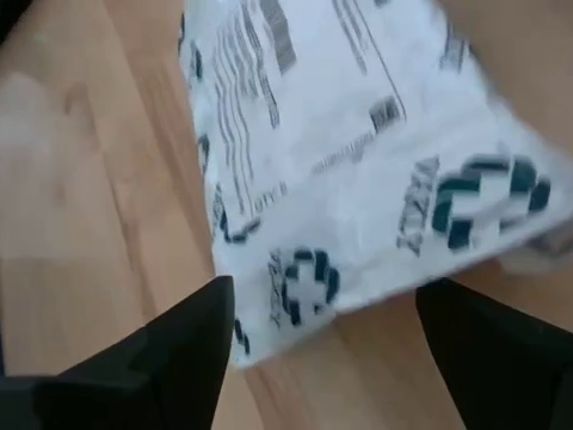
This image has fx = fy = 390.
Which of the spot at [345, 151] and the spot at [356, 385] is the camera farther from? That would be the spot at [356, 385].
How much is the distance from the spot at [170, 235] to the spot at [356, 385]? Just about 12.3 centimeters.
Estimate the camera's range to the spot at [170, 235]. Somewhere near 20.6 centimeters.
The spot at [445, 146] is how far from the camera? 8.4 centimeters.
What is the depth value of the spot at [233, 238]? Somewhere near 12.5 centimeters.
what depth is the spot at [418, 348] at Looks like 12.5 centimeters.
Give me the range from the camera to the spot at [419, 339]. I'd say 12.6 centimeters.
